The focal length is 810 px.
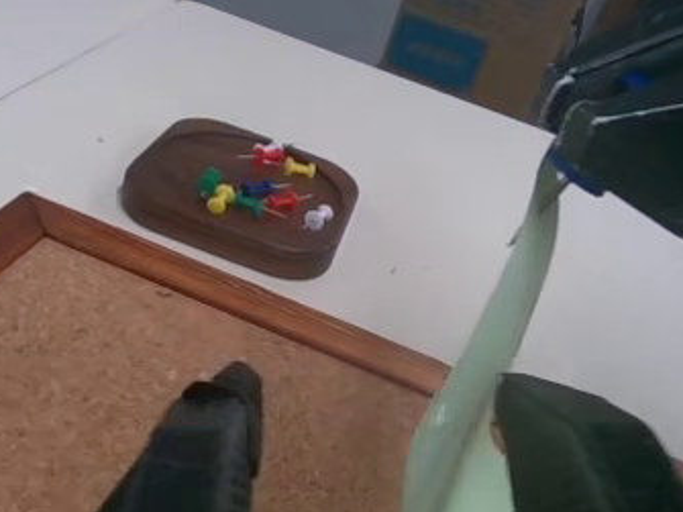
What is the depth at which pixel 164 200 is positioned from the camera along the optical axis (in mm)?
299

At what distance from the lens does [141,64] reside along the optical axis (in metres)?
0.43

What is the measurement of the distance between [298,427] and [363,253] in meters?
0.12

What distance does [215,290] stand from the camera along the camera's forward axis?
0.26 meters

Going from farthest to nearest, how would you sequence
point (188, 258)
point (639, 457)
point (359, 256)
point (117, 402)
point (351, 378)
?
point (359, 256) > point (188, 258) > point (351, 378) > point (117, 402) > point (639, 457)

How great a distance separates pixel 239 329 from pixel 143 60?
239 millimetres

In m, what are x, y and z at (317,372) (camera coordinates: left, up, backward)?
(0.007, -0.036, -0.246)

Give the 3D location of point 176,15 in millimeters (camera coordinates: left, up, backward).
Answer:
(104, 151, -517)

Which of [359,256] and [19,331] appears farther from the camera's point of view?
[359,256]

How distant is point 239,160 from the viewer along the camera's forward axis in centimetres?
34.8

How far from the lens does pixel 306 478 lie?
0.21m

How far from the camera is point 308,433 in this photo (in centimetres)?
22.2

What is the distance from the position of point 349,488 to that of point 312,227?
0.13 meters

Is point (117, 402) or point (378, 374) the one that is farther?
point (378, 374)

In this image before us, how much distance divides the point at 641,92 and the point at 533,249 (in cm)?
4.0

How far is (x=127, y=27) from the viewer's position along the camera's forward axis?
47.5cm

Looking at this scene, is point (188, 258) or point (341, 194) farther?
point (341, 194)

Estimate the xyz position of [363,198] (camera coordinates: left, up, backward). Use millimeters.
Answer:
(-10, 25, -374)

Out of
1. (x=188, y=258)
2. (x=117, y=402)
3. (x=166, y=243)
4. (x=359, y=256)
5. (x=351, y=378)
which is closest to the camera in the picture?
(x=117, y=402)

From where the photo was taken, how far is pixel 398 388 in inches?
9.91

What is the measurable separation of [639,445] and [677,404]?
0.24 metres

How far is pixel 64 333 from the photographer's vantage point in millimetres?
225

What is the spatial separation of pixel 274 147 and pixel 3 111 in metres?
0.12
